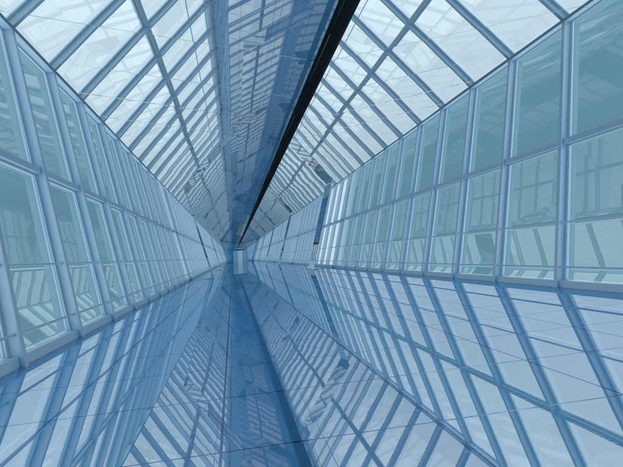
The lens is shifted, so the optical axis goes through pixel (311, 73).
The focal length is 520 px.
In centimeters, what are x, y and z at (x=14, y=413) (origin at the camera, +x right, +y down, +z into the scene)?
(-188, 215, 326)

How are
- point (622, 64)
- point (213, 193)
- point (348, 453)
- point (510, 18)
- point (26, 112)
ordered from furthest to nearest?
point (622, 64)
point (213, 193)
point (510, 18)
point (26, 112)
point (348, 453)

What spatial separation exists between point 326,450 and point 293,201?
32814 millimetres

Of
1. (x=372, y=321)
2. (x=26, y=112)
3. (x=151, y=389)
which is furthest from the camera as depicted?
(x=26, y=112)

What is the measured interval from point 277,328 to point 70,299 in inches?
117

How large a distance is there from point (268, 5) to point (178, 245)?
2051 centimetres

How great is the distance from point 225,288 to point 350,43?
35.0ft

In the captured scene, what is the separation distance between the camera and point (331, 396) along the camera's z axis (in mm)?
3039

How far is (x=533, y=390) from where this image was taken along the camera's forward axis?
2824mm

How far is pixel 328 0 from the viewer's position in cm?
606

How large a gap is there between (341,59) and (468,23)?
6.79 ft

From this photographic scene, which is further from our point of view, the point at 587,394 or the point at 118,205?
the point at 118,205

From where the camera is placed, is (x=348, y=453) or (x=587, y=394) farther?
(x=587, y=394)

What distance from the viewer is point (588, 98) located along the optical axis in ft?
144

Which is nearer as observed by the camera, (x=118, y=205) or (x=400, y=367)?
(x=400, y=367)

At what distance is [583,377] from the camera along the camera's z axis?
2.99 m

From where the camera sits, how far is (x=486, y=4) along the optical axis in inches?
293

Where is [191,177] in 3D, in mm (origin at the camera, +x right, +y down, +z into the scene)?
(-5001, 4338, 21439)

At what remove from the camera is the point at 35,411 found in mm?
3262

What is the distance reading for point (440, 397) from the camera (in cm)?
282

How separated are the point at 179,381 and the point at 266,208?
101 feet

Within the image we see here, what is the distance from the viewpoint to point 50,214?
7187mm

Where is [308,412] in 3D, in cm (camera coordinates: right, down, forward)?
(-2, 182, 276)
